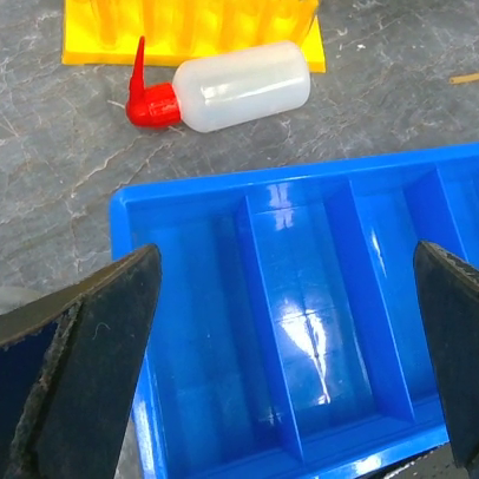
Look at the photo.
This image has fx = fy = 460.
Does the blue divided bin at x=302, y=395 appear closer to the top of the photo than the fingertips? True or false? false
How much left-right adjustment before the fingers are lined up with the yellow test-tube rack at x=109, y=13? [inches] left by 6 inches
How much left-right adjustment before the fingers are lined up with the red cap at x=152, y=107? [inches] left by 4 inches
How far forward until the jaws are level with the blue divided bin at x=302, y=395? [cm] 3 centimeters
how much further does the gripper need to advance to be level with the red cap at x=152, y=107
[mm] 197 millimeters
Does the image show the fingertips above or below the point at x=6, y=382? above
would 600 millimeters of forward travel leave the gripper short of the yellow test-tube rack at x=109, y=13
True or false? false
